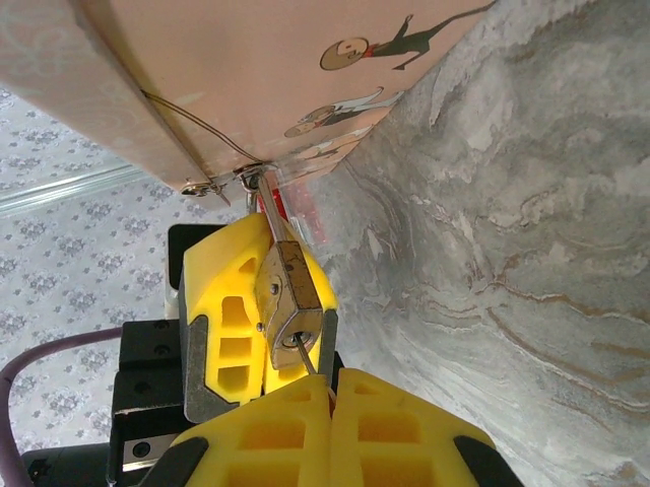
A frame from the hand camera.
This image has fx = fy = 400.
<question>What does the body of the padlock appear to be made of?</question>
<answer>Metal</answer>
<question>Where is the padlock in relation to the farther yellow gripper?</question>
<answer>The padlock is next to the fingers of the farther yellow gripper.</answer>
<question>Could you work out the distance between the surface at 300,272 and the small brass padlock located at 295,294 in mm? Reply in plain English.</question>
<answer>The surface at 300,272 and the small brass padlock located at 295,294 are 9 mm apart.</answer>
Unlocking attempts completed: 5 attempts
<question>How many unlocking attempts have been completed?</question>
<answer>A total of 5 attempts have been completed.</answer>
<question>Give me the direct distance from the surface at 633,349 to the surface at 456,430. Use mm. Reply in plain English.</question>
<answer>The 3D distance between the surface at 633,349 and the surface at 456,430 comes to 40 mm.</answer>
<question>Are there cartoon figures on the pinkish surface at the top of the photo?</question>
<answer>Yes, there are cartoon figures on the pinkish surface.</answer>
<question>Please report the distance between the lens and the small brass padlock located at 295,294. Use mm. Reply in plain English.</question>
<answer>In this image, the depth of the small brass padlock located at 295,294 is roughly 115 mm.</answer>
